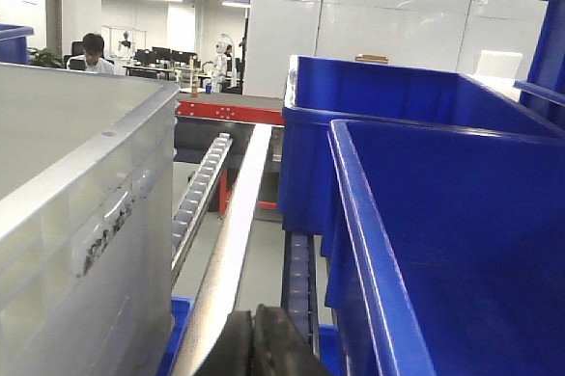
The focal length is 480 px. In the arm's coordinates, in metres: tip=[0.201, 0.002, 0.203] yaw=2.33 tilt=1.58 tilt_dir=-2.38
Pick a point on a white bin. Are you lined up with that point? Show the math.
White bin: pixel (38, 269)
Spot straight below the gripper: (257, 335)
Offset right in the image ~ -0.076 m
Offset up in the image ~ 0.051 m
Image right, in the arm's axes = (cos(yaw), sin(yaw)) = (cos(2.33), sin(2.33)) = (-0.688, 0.725)
Image up, in the arm's axes = (-sin(yaw), cos(yaw)) = (-0.725, -0.688)
Move = offset right * image right + offset up * image up = -0.076 * (-0.688, 0.725) + 0.051 * (-0.725, -0.688) = (0.015, -0.090) m
New position = tip + move = (0.201, 0.002) + (0.015, -0.090) = (0.216, -0.088) m
Distance to move = sqrt(0.015**2 + (-0.090)**2) = 0.091 m
Lined up (within 0.02 m)? 0.091 >= 0.02, so no
